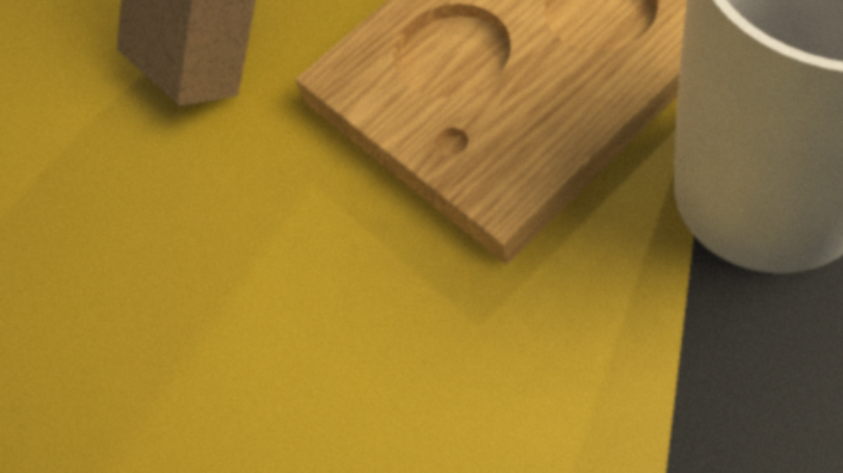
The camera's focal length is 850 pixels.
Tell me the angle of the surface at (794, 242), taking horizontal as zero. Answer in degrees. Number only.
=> 86
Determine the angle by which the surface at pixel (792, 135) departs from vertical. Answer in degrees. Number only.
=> 2
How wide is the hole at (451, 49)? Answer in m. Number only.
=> 0.042
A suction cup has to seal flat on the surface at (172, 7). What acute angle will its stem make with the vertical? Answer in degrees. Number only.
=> 53
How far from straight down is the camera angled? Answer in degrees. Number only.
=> 30
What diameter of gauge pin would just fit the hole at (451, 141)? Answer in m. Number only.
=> 0.011
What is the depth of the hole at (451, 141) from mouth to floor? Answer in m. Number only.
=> 0.005
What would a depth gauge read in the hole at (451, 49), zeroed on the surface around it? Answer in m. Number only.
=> 0.007
